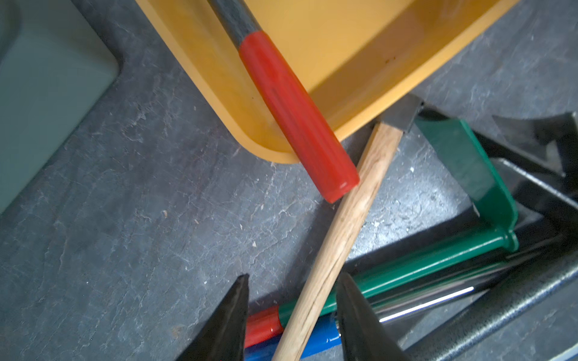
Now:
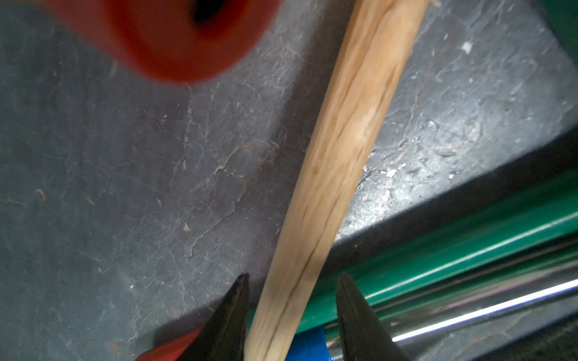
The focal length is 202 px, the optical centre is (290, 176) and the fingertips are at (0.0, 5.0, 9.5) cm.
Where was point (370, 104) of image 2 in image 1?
[368, 195]
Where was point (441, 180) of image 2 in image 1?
[402, 231]
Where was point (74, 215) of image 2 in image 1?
[182, 229]
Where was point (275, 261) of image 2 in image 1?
[312, 270]
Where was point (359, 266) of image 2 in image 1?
[357, 276]
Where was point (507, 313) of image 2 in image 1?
[434, 306]
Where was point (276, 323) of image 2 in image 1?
[309, 309]
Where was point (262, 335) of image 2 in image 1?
[300, 317]
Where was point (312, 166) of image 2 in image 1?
[341, 217]
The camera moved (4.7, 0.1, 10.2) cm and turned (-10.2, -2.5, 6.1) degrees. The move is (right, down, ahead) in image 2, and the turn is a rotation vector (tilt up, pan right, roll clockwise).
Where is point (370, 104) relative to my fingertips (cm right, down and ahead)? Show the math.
Same point in image 1: (368, 195)
Lens distortion: small, but non-square pixels can throw off triangulation
Depth ≈ 7.7 cm
Right of the camera = (x - centre x) · depth / focal length = (370 - 290) · 7.7 / 202 = 3.0 cm
Down from the camera = (y - centre y) · depth / focal length = (104 - 176) · 7.7 / 202 = -2.7 cm
From the fingertips = (right, down, depth) - fingertips = (3.0, -2.7, 7.7) - (0.0, 5.0, 9.5) = (3.0, -7.7, -1.8) cm
Is that point where the fingertips would close? no
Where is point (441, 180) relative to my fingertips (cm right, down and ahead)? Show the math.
Same point in image 1: (402, 231)
Lens distortion: small
Corrected for the turn = (402, 231) rotated by (10.2, 2.5, -6.1) degrees = (414, 182)
Parallax in x = 414 - 441 = -27 px
Pixels from centre = 414 - 290 = 124 px
Depth = (focal length · move right - pixels from centre · move ahead) / parallax = (202 · 4.7 - 124 · 10.2) / (-27) = (949.4 - 1264.8) / (-27) = -315.4 / (-27) = 11.7 cm
Right of the camera = (x - centre x) · depth / focal length = (441 - 290) · 11.7 / 202 = 8.7 cm
Down from the camera = (y - centre y) · depth / focal length = (180 - 176) · 11.7 / 202 = 0.2 cm
From the fingertips = (right, down, depth) - fingertips = (8.7, 0.2, 11.7) - (0.0, 5.0, 9.5) = (8.7, -4.8, 2.2) cm
Is that point where the fingertips would close? no
